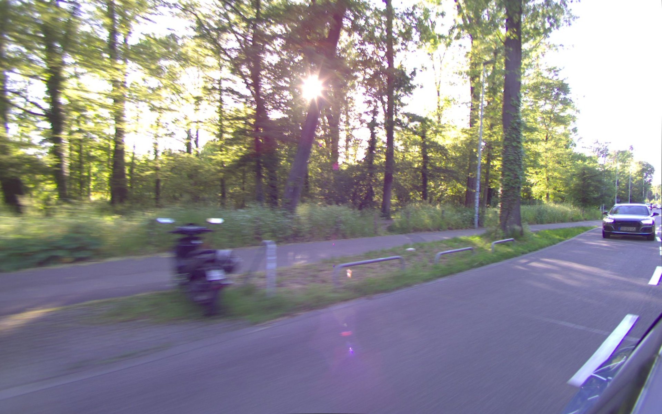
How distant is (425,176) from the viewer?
2577 cm

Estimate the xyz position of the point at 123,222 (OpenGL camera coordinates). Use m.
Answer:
(-5.31, -0.47, -8.94)

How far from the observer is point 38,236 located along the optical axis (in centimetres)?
719

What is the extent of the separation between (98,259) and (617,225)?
2050 cm

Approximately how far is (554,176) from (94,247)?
4010 centimetres

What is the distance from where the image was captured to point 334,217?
1247 centimetres

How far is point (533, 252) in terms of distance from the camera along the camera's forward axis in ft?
35.4

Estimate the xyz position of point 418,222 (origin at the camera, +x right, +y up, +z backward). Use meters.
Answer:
(4.15, -0.85, -15.43)

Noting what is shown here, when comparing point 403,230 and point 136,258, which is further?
point 403,230

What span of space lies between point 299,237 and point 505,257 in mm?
6129

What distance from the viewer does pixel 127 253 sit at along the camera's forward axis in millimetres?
7957

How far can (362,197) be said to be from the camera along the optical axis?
2154cm

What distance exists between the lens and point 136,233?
834 cm

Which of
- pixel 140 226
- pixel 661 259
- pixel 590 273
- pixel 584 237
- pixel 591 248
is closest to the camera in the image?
pixel 590 273

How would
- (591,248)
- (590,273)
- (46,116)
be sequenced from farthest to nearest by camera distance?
(46,116), (591,248), (590,273)

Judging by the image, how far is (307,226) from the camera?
11444 millimetres

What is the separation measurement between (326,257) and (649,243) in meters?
13.5

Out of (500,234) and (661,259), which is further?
(500,234)

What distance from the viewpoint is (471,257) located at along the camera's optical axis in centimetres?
881

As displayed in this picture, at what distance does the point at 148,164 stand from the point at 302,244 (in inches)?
579

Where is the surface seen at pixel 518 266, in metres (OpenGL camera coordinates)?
(4.73, -1.51, -8.44)

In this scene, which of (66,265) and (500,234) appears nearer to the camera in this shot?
(66,265)

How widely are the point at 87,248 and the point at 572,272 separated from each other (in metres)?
10.8
